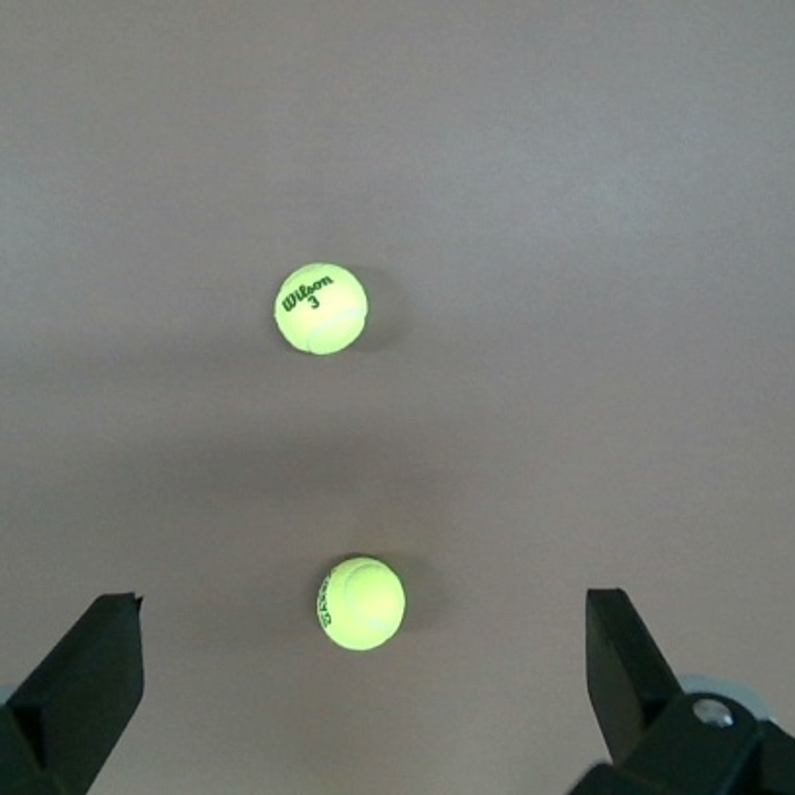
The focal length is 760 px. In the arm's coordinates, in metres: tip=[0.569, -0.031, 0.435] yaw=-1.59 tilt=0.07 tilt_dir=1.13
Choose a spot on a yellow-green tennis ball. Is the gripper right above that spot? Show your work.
Yellow-green tennis ball: pixel (363, 594)
Spot straight below the gripper: (430, 355)
Error right in the image ≈ -0.050 m
Error up in the image ≈ -0.172 m
Image right, in the arm's axes = (cos(yaw), sin(yaw)) = (cos(-1.59), sin(-1.59)) = (-0.019, -1.000)
Image up, in the arm's axes = (-sin(yaw), cos(yaw)) = (1.000, -0.019)
Move = error right · image right + error up · image up = -0.050 · (-0.019, -1.000) + (-0.172) · (1.000, -0.019) = (-0.171, 0.053) m
New position = tip + move = (0.569, -0.031) + (-0.171, 0.053) = (0.398, 0.022) m
Length of the move = √((-0.171)² + 0.053²) = 0.179 m
Lined up (within 0.02 m)? 0.179 ≥ 0.02, so no
